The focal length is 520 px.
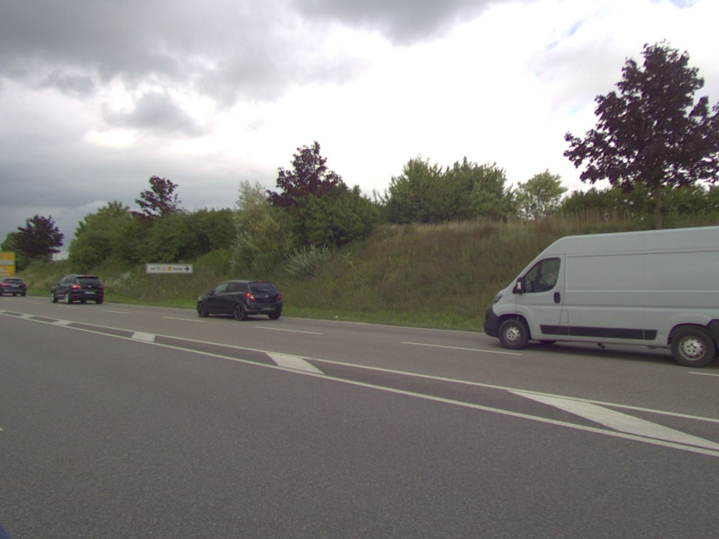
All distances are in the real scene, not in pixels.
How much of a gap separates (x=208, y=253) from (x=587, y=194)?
93.5ft

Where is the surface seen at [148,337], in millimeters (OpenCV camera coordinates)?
(-5151, 1620, 13177)

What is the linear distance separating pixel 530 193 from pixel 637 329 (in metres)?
22.4

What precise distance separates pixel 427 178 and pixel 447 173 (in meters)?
6.01

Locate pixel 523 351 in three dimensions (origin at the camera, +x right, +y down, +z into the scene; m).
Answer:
(3.51, 1.72, 10.98)

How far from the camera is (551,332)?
10.6 m

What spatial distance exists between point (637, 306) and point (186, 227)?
36910 millimetres

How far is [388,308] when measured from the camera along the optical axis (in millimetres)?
22233

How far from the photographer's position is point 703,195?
2343 centimetres

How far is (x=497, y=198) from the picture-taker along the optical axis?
3419cm

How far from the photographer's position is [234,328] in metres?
16.1

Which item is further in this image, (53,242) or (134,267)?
(53,242)

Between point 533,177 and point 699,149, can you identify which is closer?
point 699,149

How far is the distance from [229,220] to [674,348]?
32.8 metres

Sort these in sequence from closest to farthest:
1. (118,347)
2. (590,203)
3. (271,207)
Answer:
(118,347)
(590,203)
(271,207)

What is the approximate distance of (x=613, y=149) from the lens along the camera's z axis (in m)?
19.0

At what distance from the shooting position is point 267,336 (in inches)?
534

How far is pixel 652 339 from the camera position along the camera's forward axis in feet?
29.9

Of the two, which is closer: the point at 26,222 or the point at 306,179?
the point at 306,179

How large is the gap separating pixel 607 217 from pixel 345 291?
46.1 feet

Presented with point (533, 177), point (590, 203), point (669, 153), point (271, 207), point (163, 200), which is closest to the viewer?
point (669, 153)

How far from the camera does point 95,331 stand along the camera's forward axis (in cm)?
1458

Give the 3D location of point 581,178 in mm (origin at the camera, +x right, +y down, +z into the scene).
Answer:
(8118, -3217, 18513)
